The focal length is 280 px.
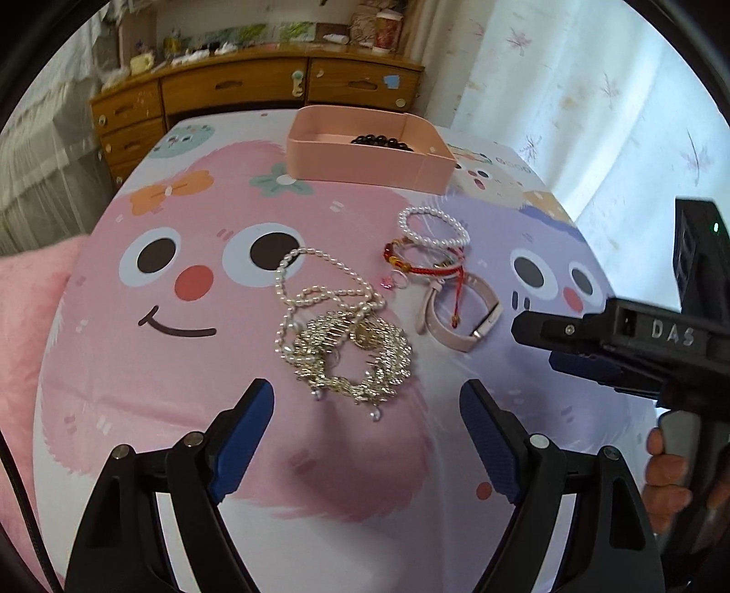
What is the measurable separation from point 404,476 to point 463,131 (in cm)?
65.6

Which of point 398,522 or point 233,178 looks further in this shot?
point 233,178

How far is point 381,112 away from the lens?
313mm

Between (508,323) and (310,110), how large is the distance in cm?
34.4

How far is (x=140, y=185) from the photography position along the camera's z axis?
24.2cm

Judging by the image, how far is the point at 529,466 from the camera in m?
0.061

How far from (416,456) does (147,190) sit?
38.2cm

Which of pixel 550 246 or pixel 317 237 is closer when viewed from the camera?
pixel 317 237

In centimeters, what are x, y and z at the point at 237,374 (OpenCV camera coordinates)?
(-8.0, 4.1, 16.1)

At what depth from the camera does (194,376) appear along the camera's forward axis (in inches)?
6.08

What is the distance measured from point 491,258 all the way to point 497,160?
0.286m

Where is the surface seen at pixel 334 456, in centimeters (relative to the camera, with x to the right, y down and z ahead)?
(-1.7, 8.5, 14.6)

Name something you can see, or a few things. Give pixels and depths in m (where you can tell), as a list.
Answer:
- silver hair ornament [353,360]: 0.180 m
- white curtain [570,100]
- pearl necklace [315,292]
- pearl bracelet [434,225]
- dark bead bracelet [381,140]
- pink fluffy cushion [32,292]

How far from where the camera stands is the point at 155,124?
60.7 centimetres

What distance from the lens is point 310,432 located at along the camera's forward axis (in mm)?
152

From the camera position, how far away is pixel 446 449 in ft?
0.515

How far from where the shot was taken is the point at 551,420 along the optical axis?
0.175 m

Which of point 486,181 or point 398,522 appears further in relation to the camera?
point 486,181
